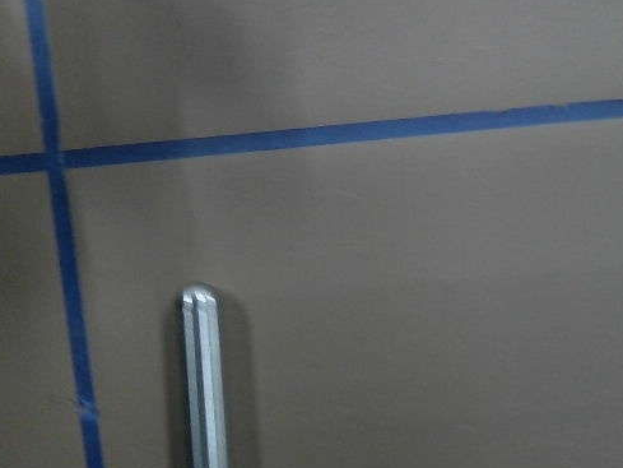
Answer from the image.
Prompt: Estimate the camera's range to pixel 270,74.
Response: Estimated at 312 mm.

Prompt: what depth is pixel 325,211 at
Response: 313 mm or so.

Prompt: Tell me the distance from the viewpoint to pixel 529,457.
Response: Its depth is about 310 mm.

Prompt: Tell me the distance from the viewpoint to pixel 184,270.
Response: Close to 317 mm.

Prompt: What distance is pixel 396,144 from the camera at?
Response: I'd say 310 mm.

